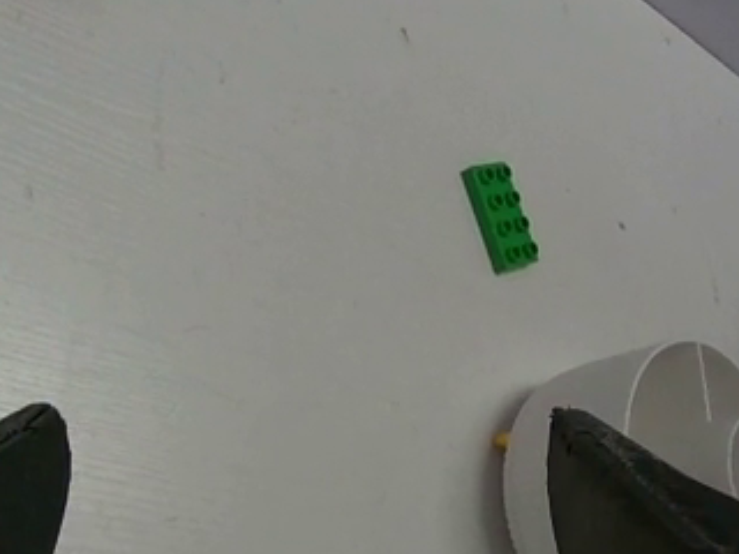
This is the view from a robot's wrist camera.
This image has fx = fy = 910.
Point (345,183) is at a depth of 48 centimeters.
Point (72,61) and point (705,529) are 36 centimeters apart.
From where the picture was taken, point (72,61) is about 39 centimeters away.
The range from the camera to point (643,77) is 70 centimeters.
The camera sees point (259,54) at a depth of 46 centimeters.
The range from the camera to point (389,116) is 51 centimeters.
